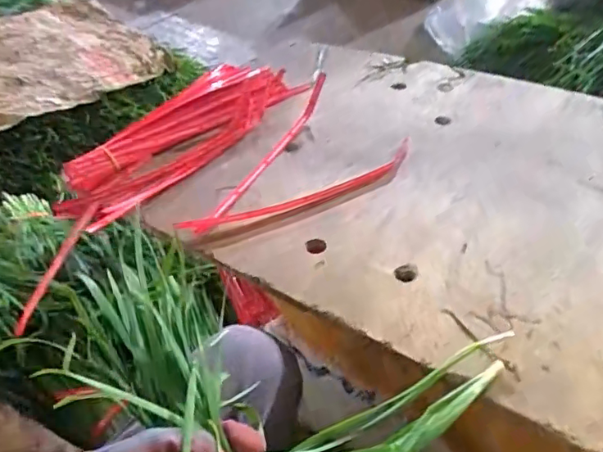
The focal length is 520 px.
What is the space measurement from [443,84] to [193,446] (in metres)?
0.623

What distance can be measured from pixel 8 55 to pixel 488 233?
1.178 meters

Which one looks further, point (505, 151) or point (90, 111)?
point (90, 111)

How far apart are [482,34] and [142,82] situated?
972 millimetres

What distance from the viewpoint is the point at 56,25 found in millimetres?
1318

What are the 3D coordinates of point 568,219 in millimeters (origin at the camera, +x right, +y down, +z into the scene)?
(278, -6, 539)

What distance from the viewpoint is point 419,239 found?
0.537 metres

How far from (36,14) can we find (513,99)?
47.09 inches

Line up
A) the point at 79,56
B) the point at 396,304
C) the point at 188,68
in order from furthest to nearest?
the point at 188,68 > the point at 79,56 > the point at 396,304

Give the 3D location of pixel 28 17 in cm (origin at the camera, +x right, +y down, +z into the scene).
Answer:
(-68.2, -52.1, 129.6)

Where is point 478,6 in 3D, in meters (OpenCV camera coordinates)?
(0.583, -0.723, 1.707)

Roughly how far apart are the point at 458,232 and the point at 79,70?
102.8 centimetres

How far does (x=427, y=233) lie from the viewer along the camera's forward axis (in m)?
0.543

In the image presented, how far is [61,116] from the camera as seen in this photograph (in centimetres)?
115.9

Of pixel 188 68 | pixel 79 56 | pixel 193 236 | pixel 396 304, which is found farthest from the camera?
pixel 188 68

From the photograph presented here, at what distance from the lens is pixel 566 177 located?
1.931 feet

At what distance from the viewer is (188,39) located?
5.938ft

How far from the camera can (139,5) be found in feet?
6.178

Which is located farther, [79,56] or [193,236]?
[79,56]

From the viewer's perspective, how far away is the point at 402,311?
47.3 cm

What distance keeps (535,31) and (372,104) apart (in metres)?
0.885

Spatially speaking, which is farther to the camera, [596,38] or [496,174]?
[596,38]

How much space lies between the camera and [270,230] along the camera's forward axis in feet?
1.856
